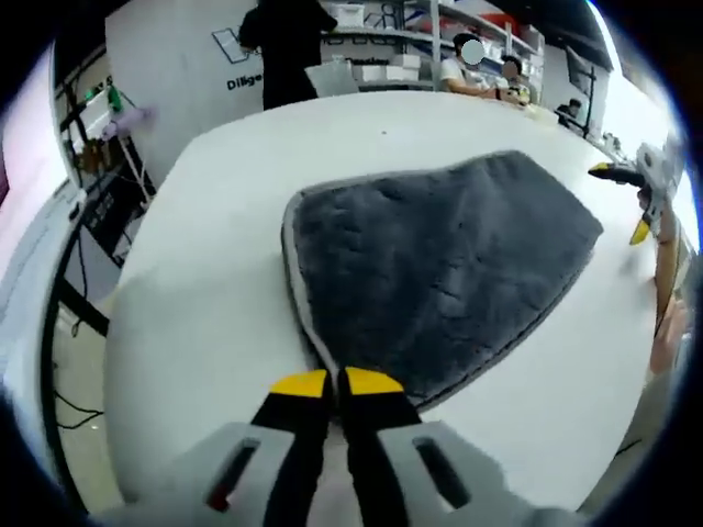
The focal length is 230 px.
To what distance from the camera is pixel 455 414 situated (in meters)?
0.11

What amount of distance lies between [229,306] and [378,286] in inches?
4.89

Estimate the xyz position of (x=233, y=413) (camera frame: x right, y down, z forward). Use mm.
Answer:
(-75, 101, 117)

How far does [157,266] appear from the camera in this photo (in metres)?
0.21

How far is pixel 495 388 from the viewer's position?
111mm

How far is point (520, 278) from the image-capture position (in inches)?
5.03

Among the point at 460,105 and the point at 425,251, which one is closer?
the point at 425,251

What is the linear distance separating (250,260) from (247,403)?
0.13 metres

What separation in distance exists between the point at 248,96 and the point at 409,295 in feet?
8.34

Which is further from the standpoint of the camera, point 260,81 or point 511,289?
point 260,81

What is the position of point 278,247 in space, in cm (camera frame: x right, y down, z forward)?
(-6.2, -1.4, 21.0)

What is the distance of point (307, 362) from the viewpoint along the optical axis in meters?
0.14

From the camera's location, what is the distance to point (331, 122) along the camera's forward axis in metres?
0.46

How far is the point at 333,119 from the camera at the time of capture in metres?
0.48

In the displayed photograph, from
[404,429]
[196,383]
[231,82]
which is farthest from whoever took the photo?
[231,82]

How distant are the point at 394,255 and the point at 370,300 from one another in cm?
3.5

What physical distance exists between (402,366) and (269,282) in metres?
0.13

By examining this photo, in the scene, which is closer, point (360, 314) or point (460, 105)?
point (360, 314)

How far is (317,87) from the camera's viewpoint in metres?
1.03

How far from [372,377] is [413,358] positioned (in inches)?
1.09

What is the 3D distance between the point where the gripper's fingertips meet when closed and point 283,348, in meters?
0.05

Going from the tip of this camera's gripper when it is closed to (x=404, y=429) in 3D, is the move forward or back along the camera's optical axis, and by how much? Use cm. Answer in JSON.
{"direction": "back", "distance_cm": 6.6}

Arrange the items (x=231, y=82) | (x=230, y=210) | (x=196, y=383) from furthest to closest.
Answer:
(x=231, y=82) > (x=230, y=210) > (x=196, y=383)

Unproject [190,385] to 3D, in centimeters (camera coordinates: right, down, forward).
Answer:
(-11.8, 9.4, 12.8)

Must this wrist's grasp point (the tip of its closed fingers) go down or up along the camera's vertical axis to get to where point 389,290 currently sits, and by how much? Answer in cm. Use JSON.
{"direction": "up", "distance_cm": 3.4}

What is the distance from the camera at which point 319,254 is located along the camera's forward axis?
5.86 inches

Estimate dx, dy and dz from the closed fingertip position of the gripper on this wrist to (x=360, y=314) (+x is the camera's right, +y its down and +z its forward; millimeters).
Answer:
(11, -22, 2)
